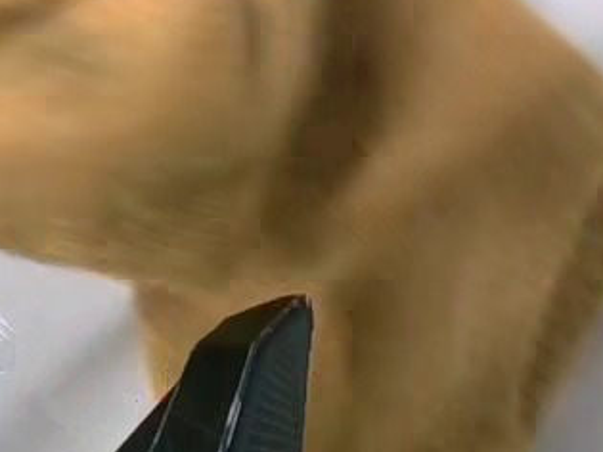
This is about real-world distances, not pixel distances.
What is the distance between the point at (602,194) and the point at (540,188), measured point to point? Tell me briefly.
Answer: ~1.2 centimeters
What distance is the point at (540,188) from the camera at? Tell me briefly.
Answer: 13.1 centimeters, roughly.
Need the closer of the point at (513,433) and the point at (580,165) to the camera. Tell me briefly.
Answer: The point at (513,433), it seems.
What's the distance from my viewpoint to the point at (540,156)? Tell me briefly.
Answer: About 13.2 centimeters.
